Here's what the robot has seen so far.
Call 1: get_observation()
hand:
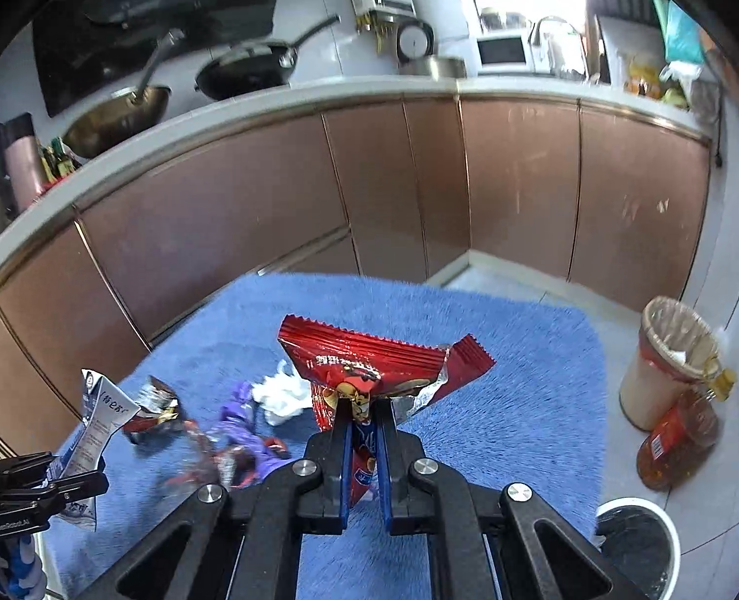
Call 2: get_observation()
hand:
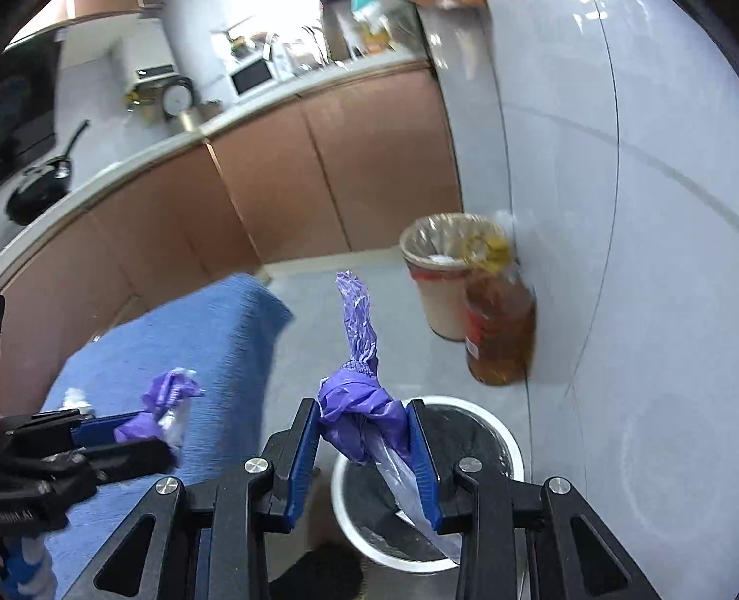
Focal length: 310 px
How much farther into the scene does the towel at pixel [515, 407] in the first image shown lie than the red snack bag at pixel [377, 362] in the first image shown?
approximately 11.8 cm

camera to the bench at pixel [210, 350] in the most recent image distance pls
approximately 29.6 cm

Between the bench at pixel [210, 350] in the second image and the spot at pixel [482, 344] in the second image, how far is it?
approximately 53.7 cm

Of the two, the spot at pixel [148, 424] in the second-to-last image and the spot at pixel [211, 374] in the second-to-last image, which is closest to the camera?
the spot at pixel [148, 424] in the second-to-last image

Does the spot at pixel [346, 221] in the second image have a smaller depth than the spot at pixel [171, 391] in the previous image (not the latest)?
no

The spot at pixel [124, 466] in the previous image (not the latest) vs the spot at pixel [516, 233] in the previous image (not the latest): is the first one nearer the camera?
yes

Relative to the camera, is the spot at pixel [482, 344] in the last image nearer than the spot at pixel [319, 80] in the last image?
yes

